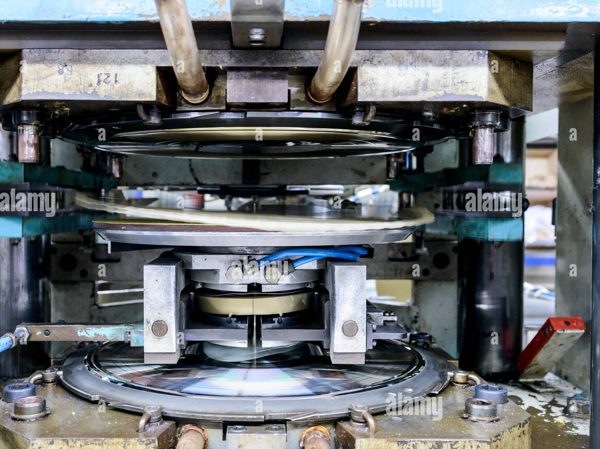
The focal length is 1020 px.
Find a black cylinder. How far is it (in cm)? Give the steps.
Position in the image: (490, 306)
Opposite edges: (490, 242), (490, 378)
Size in pixels = 378 - 242 = 136 px
Actual size ~ 15.9 cm
Distance from the camera = focal length * actual size / size in pixels = 1020 * 15.9 / 136 = 119.2 cm
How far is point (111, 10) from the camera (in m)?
0.802
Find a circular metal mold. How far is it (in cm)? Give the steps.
Position in the image: (254, 382)
Opposite edges: (64, 382), (447, 382)
Size in pixels = 447 - 64 = 383 px
Actual size ~ 35.5 cm
Distance from the camera = focal length * actual size / size in pixels = 1020 * 35.5 / 383 = 94.5 cm
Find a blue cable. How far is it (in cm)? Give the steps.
Position in the image: (314, 254)
Opposite edges: (257, 261), (366, 250)
Size in pixels = sqrt((366 - 257)**2 + (261 - 250)**2) = 110 px
Actual size ~ 10.1 cm
Distance from the camera = focal length * actual size / size in pixels = 1020 * 10.1 / 110 = 93.7 cm
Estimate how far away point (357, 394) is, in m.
0.915
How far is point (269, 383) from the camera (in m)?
0.933
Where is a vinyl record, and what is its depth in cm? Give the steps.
Position in the image: (255, 371)
Opposite edges: (95, 371), (416, 371)
Size in pixels = 416 - 95 = 321 px
Actual size ~ 30.6 cm
Distance from the camera = focal length * actual size / size in pixels = 1020 * 30.6 / 321 = 97.2 cm
